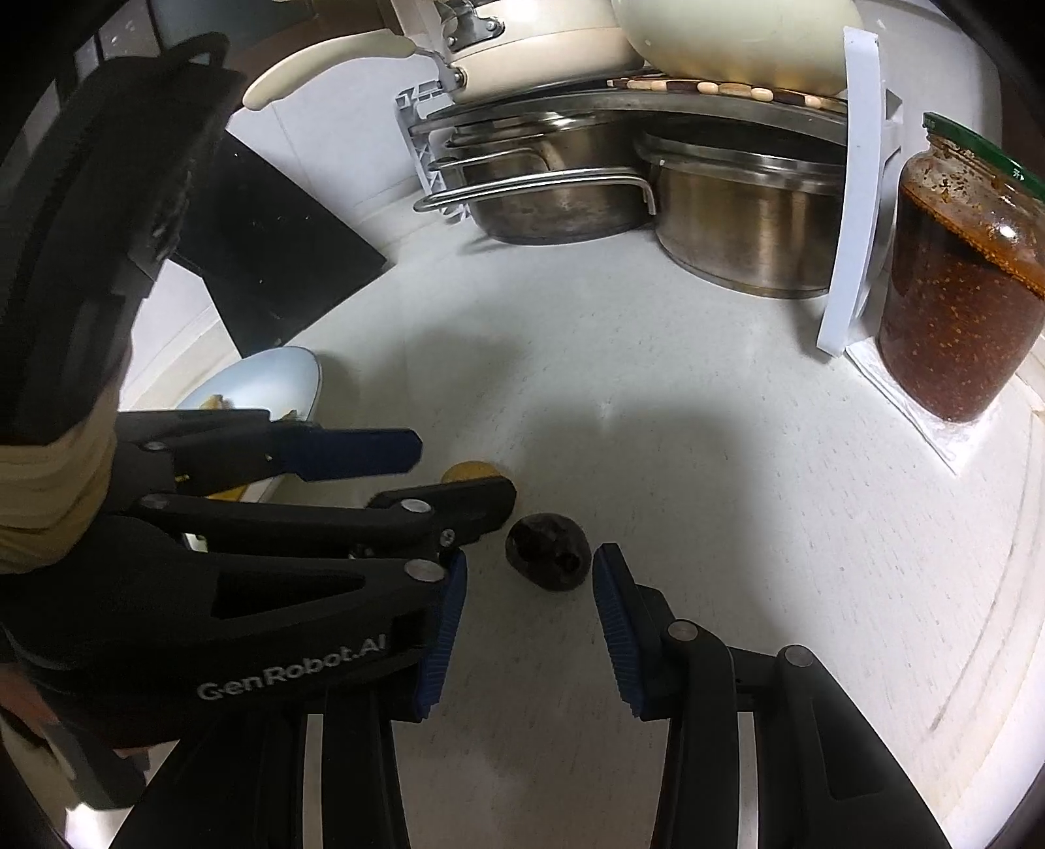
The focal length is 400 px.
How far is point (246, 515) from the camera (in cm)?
6.5
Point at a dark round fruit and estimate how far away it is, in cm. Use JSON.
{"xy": [546, 546], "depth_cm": 12.9}
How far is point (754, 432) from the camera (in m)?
0.16
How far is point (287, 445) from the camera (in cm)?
11.9
